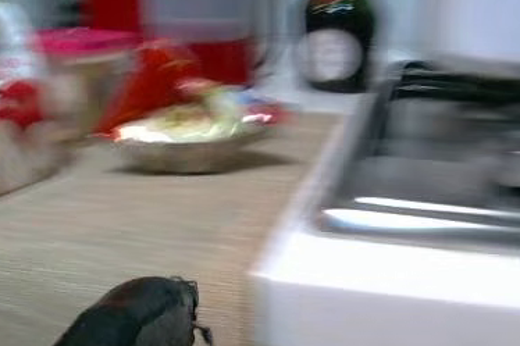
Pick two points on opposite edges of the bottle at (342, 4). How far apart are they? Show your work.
Real span: about 6.8 cm
Edge pixels: (307, 1), (371, 8)
Span in the image = sqrt((371 - 307)^2 + (8 - 1)^2) = 64 px
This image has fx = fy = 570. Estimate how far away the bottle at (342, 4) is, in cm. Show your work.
Depth = focal length * real span / span in the image = 570 * 6.8 / 64 = 60.6 cm
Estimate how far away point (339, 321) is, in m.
0.22
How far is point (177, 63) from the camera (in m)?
0.32
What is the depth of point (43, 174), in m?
0.30
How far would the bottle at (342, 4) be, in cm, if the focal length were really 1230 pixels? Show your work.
Depth = focal length * real span / span in the image = 1230 * 6.8 / 64 = 130.7 cm
